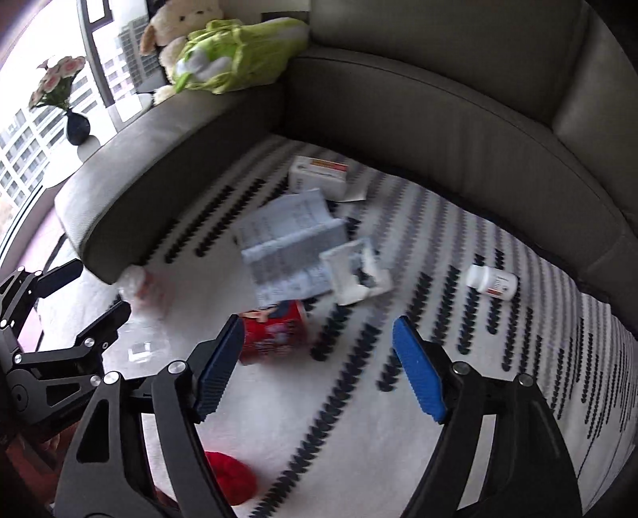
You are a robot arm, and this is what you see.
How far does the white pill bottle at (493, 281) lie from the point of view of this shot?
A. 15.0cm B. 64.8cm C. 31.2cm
C. 31.2cm

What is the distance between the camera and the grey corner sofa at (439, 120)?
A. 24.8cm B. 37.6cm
B. 37.6cm

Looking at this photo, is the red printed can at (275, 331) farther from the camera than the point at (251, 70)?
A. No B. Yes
A. No

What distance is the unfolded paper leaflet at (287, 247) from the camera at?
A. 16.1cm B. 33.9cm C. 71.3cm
B. 33.9cm

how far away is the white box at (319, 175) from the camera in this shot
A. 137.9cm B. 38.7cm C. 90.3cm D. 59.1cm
B. 38.7cm

